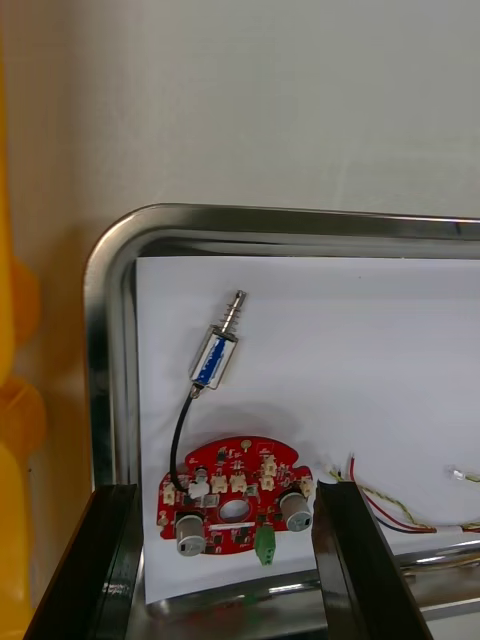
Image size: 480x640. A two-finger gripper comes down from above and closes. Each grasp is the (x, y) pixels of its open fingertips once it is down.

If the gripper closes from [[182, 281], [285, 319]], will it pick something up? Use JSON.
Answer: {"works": false, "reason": "misses"}

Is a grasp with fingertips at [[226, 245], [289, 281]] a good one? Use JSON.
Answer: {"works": false, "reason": "misses"}

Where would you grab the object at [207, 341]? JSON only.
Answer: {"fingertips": [[184, 328], [246, 354]]}

